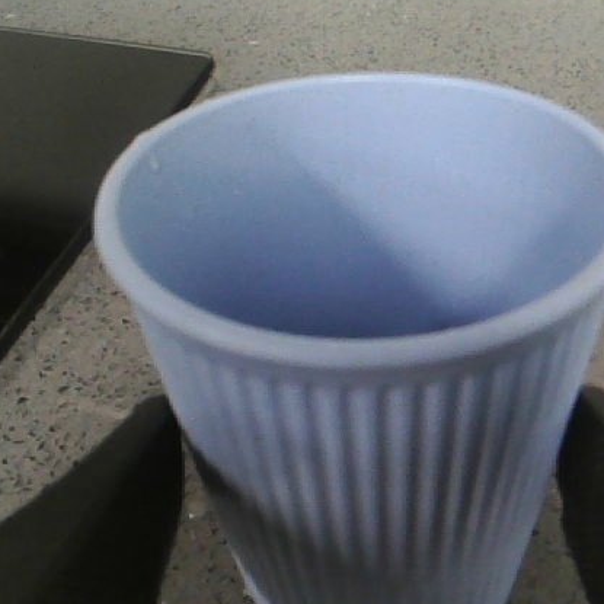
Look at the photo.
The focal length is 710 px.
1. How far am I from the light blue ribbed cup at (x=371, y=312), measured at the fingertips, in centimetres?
It measures 6.3 cm.
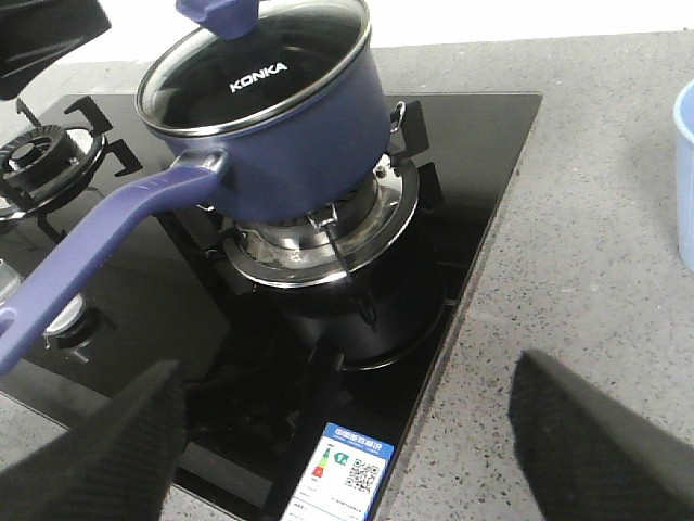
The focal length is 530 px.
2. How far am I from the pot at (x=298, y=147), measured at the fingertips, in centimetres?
It measures 22.9 cm.
